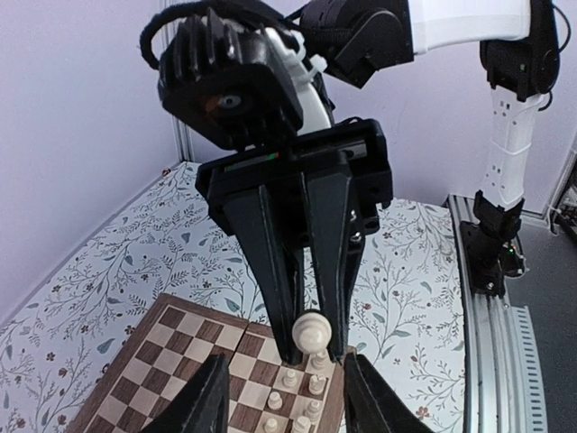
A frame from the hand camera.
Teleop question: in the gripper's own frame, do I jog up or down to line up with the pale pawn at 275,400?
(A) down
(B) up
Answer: (A)
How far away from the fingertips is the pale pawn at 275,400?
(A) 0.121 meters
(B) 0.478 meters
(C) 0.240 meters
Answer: (C)
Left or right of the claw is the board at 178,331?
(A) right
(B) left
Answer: (B)
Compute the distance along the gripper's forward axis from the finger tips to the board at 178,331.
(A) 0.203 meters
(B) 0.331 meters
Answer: (A)
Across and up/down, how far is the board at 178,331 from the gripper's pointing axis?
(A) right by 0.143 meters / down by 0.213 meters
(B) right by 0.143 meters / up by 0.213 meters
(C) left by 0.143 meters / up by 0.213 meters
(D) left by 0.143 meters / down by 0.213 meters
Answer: (D)
